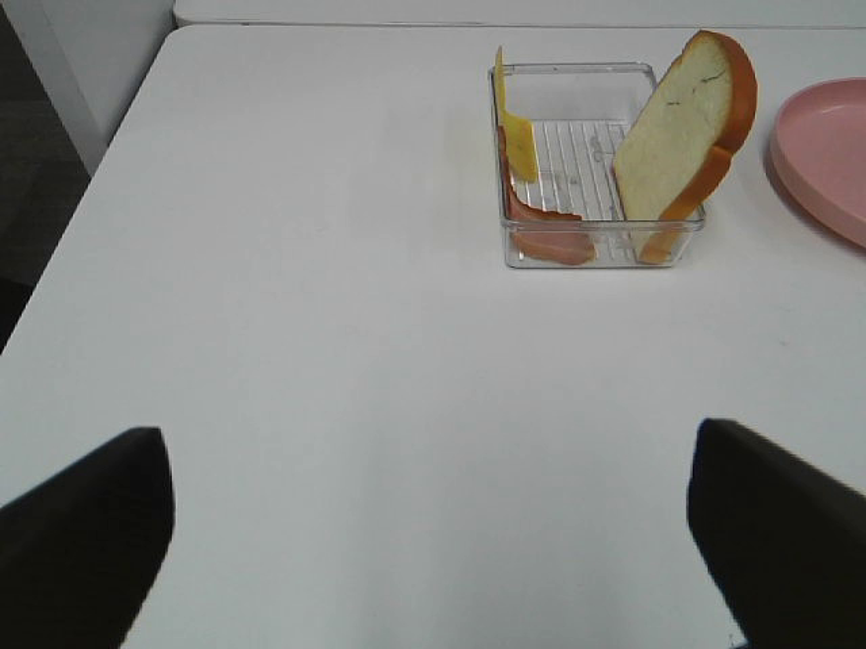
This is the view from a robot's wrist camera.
> Along the line the hand is pointing, how far ahead of the fingertips does the bread slice @ 693,125 lie?
The gripper's remaining advance to be level with the bread slice @ 693,125 is 33.5 centimeters.
> What up/down adjustment of the end effector, in its own frame, centers it on the bread slice @ 693,125?
In gripper coordinates, the vertical delta from the gripper's pointing axis to the bread slice @ 693,125 is 2.2 centimeters up.
> What's the horizontal offset of the bread slice @ 693,125 from the tool tip in this view?
The lateral offset of the bread slice @ 693,125 from the gripper fingertips is 17.2 centimeters to the right.
